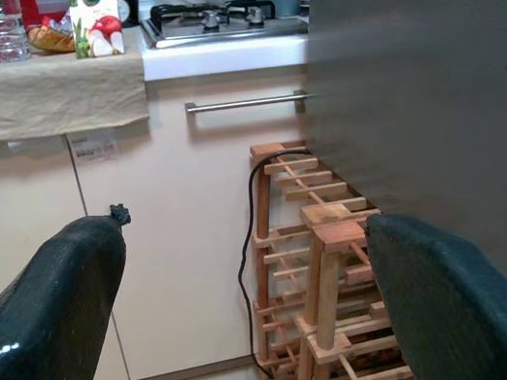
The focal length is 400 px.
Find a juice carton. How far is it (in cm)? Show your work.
Position in the image: (91, 12)
Opposite edges: (70, 12), (118, 8)
Size in the image = sqrt((118 - 70)^2 + (12 - 8)^2) = 48 px
Actual size: about 6.4 cm
Distance = focal length * actual size / size in the image = 400 * 6.4 / 48 = 53.3 cm
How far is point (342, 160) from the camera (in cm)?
53.9
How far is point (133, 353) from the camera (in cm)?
83.4
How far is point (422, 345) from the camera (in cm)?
7.7
